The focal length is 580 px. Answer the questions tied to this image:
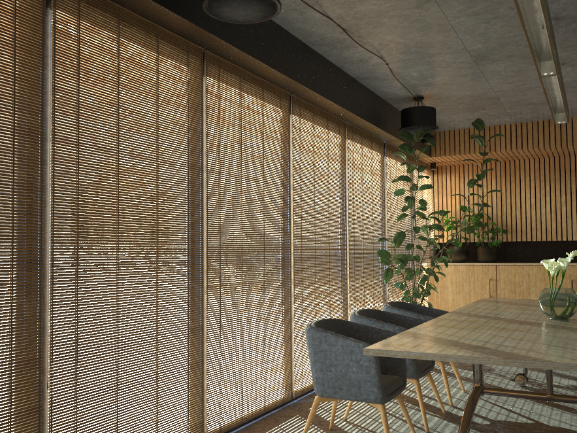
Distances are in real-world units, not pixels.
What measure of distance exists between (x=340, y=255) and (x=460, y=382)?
192 centimetres

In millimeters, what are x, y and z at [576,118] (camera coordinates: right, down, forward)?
(4357, -1479, 8816)

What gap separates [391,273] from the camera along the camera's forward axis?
7969 millimetres

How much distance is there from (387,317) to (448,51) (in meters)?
2.75

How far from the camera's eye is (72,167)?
3.37 meters

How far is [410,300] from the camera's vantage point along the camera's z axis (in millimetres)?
8410

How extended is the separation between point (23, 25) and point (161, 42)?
1.15m

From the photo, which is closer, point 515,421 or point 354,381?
point 354,381

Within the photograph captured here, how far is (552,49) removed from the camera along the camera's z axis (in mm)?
4101

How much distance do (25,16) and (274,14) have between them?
5.06ft

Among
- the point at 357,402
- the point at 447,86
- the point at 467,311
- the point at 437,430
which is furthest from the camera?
the point at 447,86

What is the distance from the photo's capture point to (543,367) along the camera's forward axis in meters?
2.83

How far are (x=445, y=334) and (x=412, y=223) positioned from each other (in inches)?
234

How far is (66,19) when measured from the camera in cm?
338

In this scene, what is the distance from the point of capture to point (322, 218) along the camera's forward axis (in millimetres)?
6434

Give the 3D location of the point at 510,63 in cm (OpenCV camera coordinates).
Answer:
(240, -165, 629)

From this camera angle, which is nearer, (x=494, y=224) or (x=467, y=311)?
(x=467, y=311)

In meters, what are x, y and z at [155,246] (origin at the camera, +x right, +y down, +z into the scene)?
(-0.91, 0.21, 3.97)

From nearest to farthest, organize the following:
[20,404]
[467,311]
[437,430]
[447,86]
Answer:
1. [20,404]
2. [437,430]
3. [467,311]
4. [447,86]

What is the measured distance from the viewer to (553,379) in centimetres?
658

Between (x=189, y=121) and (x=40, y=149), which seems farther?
(x=189, y=121)

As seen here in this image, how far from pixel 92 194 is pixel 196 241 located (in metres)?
1.15

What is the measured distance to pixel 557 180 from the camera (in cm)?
993
